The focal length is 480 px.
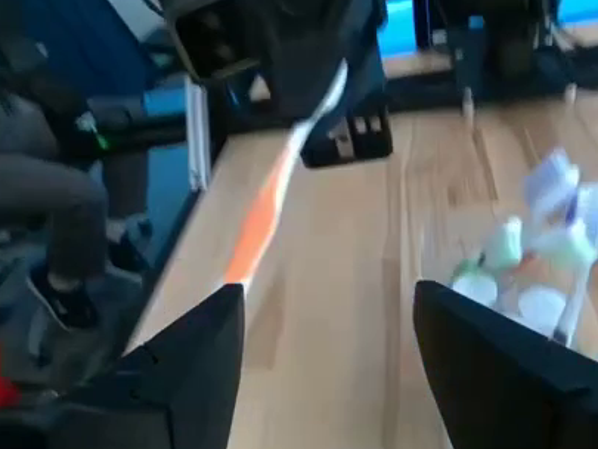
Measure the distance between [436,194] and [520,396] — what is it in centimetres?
40.7

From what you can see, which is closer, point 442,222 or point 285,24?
point 285,24

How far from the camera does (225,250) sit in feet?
1.547

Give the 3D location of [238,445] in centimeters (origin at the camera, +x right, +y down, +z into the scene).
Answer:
(-4.0, 14.7, 31.8)

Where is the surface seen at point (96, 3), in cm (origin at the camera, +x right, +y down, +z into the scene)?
(-118.4, -129.0, 273.4)

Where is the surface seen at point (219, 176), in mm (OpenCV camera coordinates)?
(-97, -58, 576)

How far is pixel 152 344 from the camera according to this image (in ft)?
0.241

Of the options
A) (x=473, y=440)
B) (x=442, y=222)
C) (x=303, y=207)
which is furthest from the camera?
(x=303, y=207)

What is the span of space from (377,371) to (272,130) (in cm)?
38.1

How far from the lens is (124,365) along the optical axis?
67 millimetres

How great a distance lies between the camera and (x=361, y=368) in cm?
33.8

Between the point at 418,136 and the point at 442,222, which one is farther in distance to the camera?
the point at 418,136

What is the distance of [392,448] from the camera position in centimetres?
29.3

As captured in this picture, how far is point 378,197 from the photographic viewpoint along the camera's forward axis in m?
0.475

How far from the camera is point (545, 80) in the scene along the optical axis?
0.524 meters

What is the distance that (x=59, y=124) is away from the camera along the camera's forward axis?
0.670 m

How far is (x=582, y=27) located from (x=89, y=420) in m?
0.740

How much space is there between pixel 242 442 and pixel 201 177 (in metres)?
0.333

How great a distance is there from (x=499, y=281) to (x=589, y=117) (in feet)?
1.115

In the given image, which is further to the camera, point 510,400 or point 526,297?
point 526,297

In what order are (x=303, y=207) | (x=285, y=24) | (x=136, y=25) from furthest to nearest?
(x=136, y=25) > (x=303, y=207) > (x=285, y=24)

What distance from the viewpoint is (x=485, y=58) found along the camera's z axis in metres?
0.555

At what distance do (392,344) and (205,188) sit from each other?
0.309 metres
